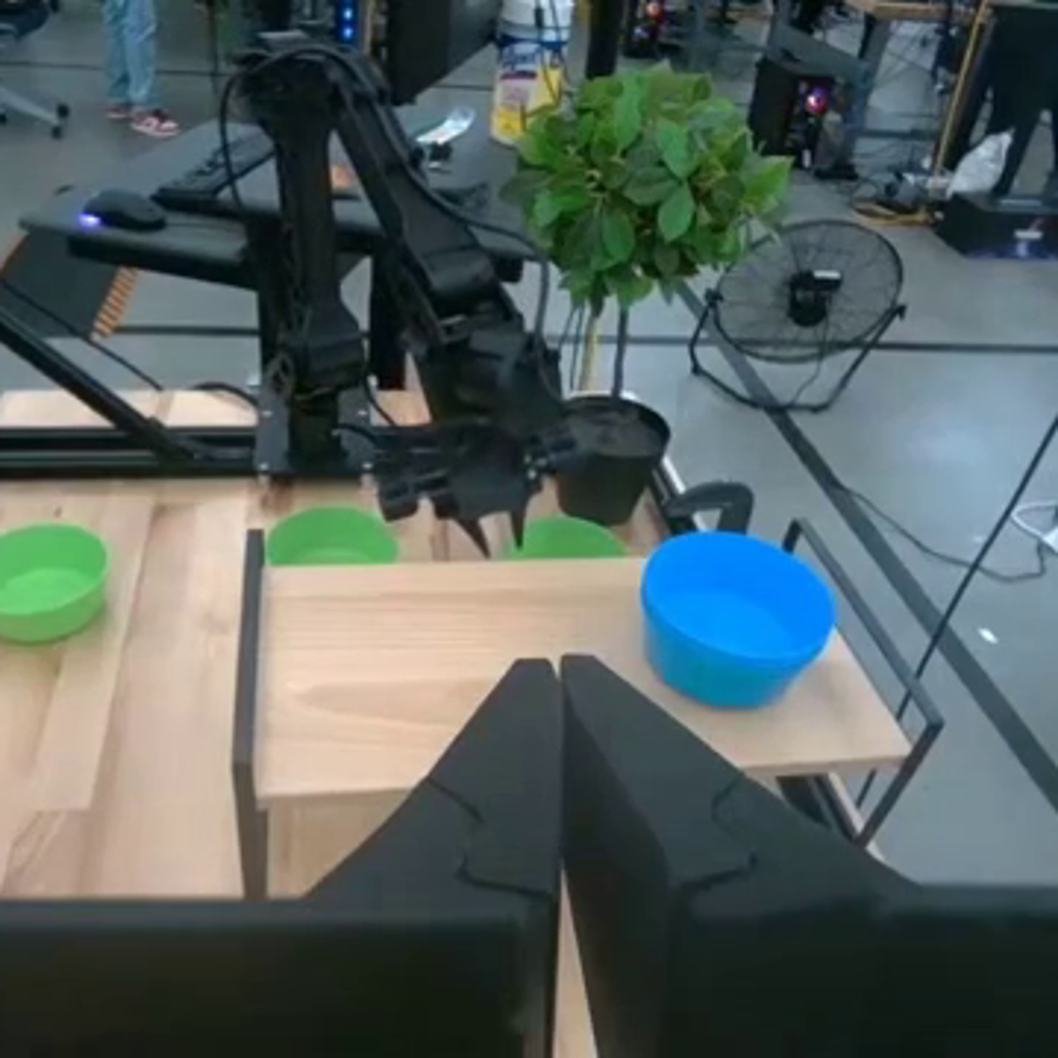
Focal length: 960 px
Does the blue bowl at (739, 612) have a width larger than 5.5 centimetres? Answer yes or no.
yes
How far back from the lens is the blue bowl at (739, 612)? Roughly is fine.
The distance from the camera to the blue bowl at (739, 612) is 63 centimetres.
